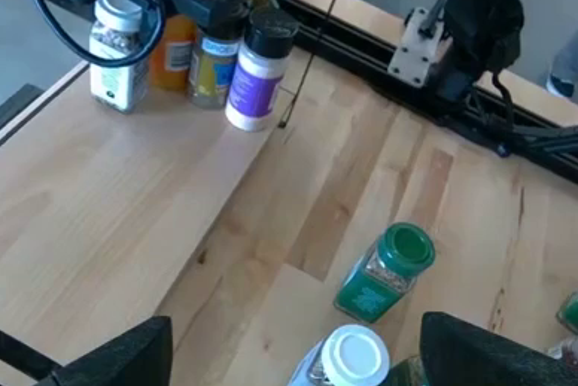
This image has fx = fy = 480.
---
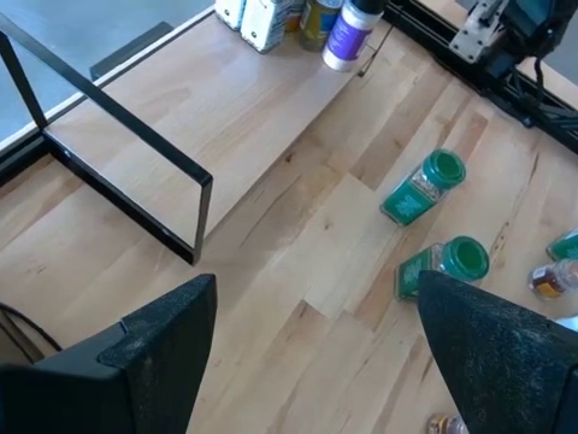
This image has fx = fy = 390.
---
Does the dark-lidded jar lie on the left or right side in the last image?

Right.

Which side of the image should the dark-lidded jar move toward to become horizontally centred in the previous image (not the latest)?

Left.

